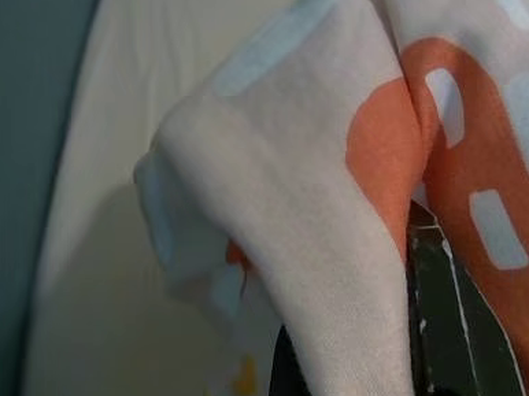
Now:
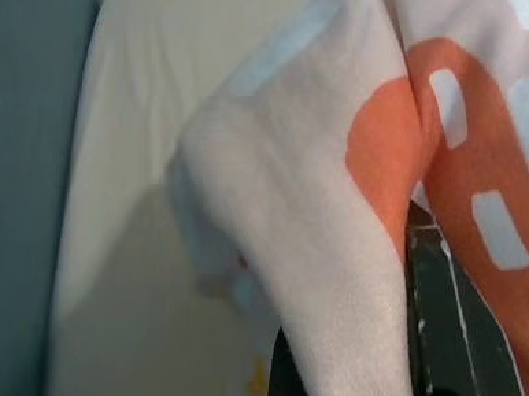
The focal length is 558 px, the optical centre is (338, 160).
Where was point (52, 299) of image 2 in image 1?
[42, 244]
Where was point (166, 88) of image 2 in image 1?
[165, 59]
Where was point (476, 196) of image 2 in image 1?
moved
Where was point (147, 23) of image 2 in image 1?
out of view
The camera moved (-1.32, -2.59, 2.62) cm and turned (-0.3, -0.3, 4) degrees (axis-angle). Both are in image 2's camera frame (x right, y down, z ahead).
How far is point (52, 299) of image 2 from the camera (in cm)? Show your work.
In image 1: (42, 244)
Lens distortion: small
Corrected for the turn = (42, 244) rotated by (0.3, 0.3, -4) degrees = (52, 261)
Disparity in y = 261 - 299 = -38 px
Pixels from centre = 261 - 160 = 101 px
Depth = (focal length · move down - pixels from centre · move ahead) / disparity = (558 · (-2.59) - 101 · 2.62) / (-38) = (-1445.22 - 264.62) / (-38) = -1709.84 / (-38) = 45.0 cm
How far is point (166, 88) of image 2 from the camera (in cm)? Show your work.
In image 1: (165, 59)
Lens distortion: small
Corrected for the turn = (165, 59) rotated by (0.3, 0.3, -4) degrees = (161, 68)
Disparity in y = 68 - 88 = -20 px
Pixels from centre = 68 - 160 = -92 px
Depth = (focal length · move down - pixels from centre · move ahead) / disparity = (558 · (-2.59) - (-92) · 2.62) / (-20) = (-1445.22 - (-241.04)) / (-20) = -1204.18 / (-20) = 60.2 cm
